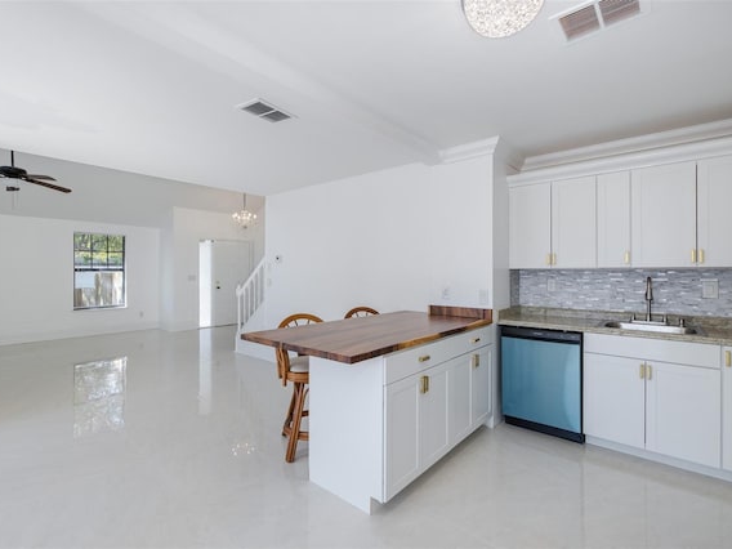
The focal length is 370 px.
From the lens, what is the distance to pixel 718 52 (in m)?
1.99

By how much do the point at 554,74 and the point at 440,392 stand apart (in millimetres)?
2143

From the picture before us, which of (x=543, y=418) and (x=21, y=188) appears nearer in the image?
(x=543, y=418)

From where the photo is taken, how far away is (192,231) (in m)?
8.73

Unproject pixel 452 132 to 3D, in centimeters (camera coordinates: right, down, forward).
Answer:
(74, -121, 312)

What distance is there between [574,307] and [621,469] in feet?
4.71

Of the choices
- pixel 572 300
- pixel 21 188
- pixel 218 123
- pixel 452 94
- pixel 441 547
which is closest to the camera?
pixel 441 547

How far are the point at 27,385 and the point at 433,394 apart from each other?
199 inches

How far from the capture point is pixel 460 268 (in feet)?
11.5

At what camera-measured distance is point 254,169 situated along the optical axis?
4.33m

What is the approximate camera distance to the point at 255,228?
979 centimetres

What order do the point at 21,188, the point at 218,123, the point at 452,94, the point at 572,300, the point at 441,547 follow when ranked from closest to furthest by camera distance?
the point at 441,547, the point at 452,94, the point at 218,123, the point at 572,300, the point at 21,188

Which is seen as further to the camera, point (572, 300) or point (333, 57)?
point (572, 300)

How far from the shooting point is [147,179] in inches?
288

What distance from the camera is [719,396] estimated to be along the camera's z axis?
2378 mm

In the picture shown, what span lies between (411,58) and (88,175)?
6.95 meters

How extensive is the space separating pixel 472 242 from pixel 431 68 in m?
1.67

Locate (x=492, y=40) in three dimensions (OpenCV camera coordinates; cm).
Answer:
(65, -120, 189)

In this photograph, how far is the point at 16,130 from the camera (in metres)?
3.08

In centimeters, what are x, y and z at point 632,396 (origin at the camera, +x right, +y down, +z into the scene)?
(197, 90, 270)

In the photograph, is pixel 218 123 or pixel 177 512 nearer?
pixel 177 512

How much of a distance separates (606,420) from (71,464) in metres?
3.96

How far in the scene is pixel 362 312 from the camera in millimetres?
4419
